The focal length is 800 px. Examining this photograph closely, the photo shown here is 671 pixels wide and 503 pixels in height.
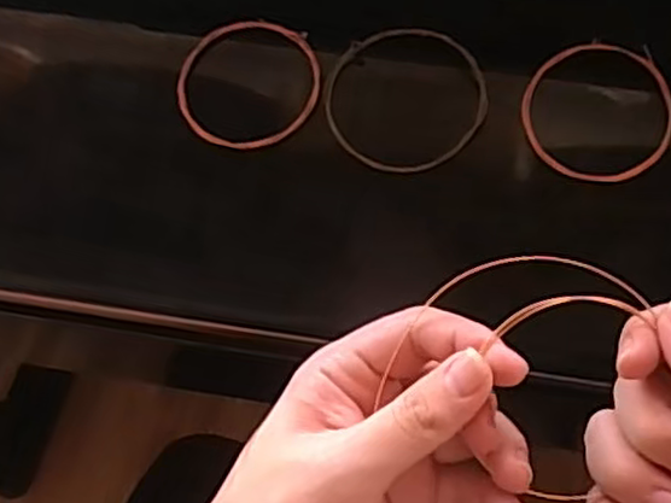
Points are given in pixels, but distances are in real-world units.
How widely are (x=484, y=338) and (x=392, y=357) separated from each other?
34mm

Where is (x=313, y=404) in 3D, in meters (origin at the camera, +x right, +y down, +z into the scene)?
(-0.006, 0.050, 0.266)

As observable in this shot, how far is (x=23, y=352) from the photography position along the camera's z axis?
47.48 inches

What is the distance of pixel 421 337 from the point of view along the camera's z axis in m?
0.262

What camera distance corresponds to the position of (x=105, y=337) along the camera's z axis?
1.195 m

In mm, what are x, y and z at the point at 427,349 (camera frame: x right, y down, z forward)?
(31, 32, 261)

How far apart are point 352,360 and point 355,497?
48 mm

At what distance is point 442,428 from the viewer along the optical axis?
0.243 meters

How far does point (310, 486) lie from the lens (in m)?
0.240

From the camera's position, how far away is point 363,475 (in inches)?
9.48

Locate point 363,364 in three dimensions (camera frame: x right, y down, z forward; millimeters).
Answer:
(10, 38, 270)

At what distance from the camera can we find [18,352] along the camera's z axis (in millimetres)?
1208

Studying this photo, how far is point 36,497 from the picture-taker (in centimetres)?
115.8

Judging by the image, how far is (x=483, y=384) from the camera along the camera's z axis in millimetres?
241
